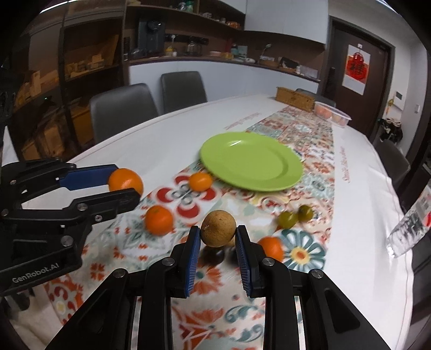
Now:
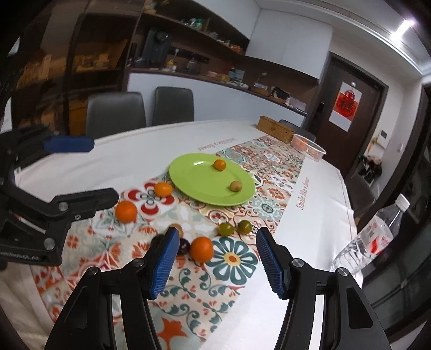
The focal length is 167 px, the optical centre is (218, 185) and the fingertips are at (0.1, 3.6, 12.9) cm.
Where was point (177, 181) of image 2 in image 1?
[215, 169]
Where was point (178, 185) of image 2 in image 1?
[218, 173]
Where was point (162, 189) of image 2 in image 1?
[200, 181]
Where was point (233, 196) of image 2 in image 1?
[282, 176]
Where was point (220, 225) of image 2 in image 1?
[279, 215]
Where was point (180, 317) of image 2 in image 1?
[253, 341]
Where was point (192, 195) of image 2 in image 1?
[237, 182]
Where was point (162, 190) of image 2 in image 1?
[199, 183]
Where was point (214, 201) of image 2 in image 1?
[264, 186]
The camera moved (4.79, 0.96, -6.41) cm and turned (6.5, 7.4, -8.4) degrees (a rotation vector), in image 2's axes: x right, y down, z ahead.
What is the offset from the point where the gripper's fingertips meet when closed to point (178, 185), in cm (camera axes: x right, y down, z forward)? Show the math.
In image 1: (218, 173)
Lens distortion: small
Corrected for the turn = (218, 173) rotated by (-6.5, -7.4, 8.4) degrees = (197, 190)
Disparity in x = 197 − 178 = 19 px
Pixels from centre = 197 − 218 = -21 px
Depth = (focal length × move right − pixels from centre × move ahead) ÷ disparity = (167 × 4.79 − (-21) × (-6.41)) ÷ 19 = (799.93 − 134.61) ÷ 19 = 665.32 ÷ 19 = 35.0 cm
Right of the camera = (x − centre x) × depth ÷ focal length = (178 − 218) × 35.0 ÷ 167 = -8.4 cm
Down from the camera = (y − centre y) × depth ÷ focal length = (185 − 185) × 35.0 ÷ 167 = 0.0 cm
Offset = (right, down, depth) − fingertips = (-8.4, 0.0, 35.0) − (0.1, 3.6, 12.9) = (-8.5, -3.6, 22.1) cm
Between the fingers? no
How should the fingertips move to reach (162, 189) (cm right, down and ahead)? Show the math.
In image 1: (200, 181)
Lens distortion: too large to triangulate
Estimated depth ≈ 31.9 cm
Right of the camera ≈ -11.1 cm
Down from the camera ≈ 0.8 cm
Offset = (right, down, depth) − fingertips = (-11.1, 0.8, 31.9) − (0.1, 3.6, 12.9) = (-11.2, -2.8, 19.0) cm
Between the fingers? no
